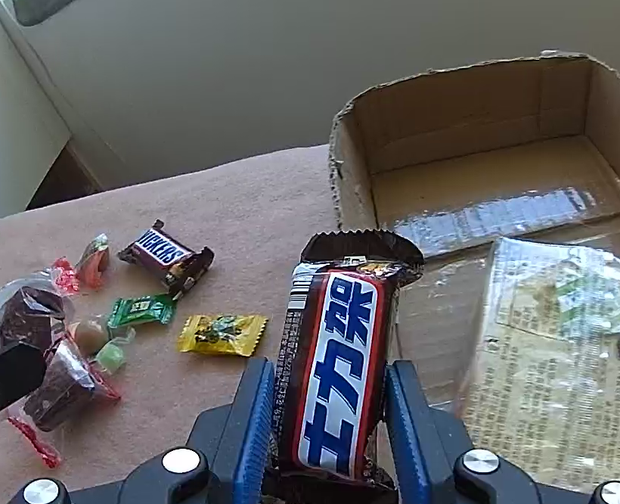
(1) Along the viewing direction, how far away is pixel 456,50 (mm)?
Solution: 630 millimeters.
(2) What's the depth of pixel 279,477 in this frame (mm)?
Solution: 108 millimeters.
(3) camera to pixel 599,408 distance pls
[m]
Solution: 0.135 meters.
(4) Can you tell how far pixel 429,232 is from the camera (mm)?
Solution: 255 millimeters.
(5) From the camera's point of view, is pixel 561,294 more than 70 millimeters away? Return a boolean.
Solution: True
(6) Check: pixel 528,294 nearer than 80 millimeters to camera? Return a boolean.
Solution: False
